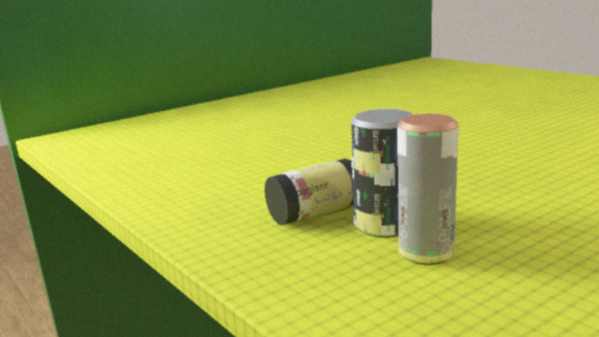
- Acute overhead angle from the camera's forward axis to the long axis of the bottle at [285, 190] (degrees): 62
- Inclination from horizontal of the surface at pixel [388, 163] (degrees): 90
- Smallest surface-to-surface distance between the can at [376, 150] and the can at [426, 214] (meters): 0.02
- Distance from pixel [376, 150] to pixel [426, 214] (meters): 0.09
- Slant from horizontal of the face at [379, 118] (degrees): 1
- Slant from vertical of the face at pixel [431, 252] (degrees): 0
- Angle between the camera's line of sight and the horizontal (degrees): 19
